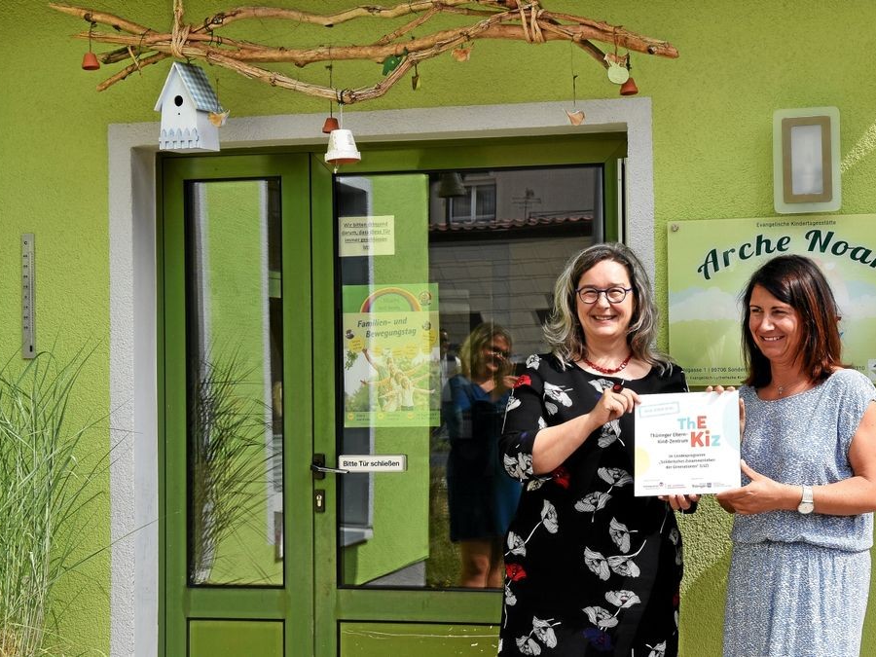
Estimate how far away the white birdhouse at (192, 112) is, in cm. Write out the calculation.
Endpoints: (186, 62), (186, 152)
Actual span ≈ 32.0 cm
Apparent span = 152 − 62 = 90 px
Focal length ≈ 1100 px
Distance from the camera = focal length × actual span / apparent span = 1100 × 32.0 / 90 = 391.1 cm
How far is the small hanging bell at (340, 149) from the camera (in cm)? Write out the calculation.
Endpoints: (341, 128), (341, 165)
Actual span ≈ 12.5 cm
Apparent span = 165 − 128 = 37 px
Distance from the camera = focal length × actual span / apparent span = 1100 × 12.5 / 37 = 371.6 cm
